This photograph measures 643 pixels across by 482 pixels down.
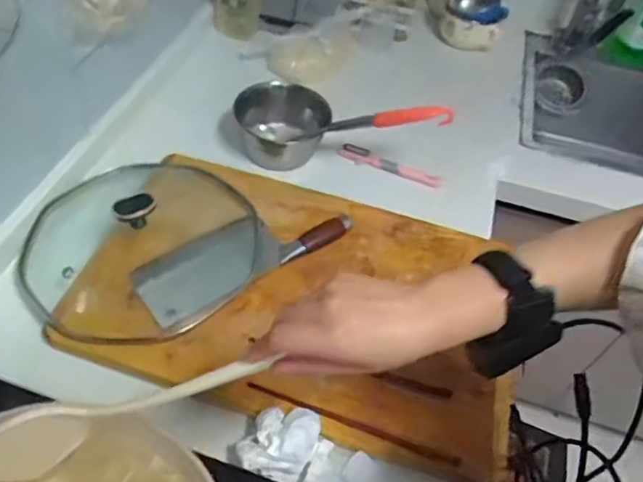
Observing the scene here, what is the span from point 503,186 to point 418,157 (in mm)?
204

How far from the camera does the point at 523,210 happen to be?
3.272 feet

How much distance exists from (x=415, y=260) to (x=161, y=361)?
0.38 meters

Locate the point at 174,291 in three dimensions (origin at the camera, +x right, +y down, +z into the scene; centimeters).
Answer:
(-18.4, 6.3, 70.0)

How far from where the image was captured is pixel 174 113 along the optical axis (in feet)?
3.29

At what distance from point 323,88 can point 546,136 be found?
0.50 m

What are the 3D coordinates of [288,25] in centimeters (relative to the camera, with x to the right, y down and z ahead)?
(-6.3, -40.7, 107.2)

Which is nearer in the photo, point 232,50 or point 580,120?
point 232,50

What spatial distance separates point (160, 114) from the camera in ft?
3.28

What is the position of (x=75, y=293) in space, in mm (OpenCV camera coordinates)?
(-304, 65, 683)

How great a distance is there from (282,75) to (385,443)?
67.4 centimetres

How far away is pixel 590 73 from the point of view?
1.13 metres

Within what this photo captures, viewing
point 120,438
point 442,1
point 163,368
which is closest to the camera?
point 120,438

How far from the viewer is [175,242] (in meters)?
0.76

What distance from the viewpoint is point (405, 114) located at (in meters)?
0.83

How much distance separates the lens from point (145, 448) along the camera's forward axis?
1.643ft

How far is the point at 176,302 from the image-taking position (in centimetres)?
69.4

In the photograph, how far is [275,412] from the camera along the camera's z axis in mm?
632

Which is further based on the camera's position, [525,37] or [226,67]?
[525,37]

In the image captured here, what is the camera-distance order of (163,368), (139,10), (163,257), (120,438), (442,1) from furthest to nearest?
(442,1) > (139,10) > (163,257) > (163,368) > (120,438)

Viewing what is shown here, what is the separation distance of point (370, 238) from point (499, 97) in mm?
594

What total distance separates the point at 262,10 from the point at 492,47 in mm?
448

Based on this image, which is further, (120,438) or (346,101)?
(346,101)
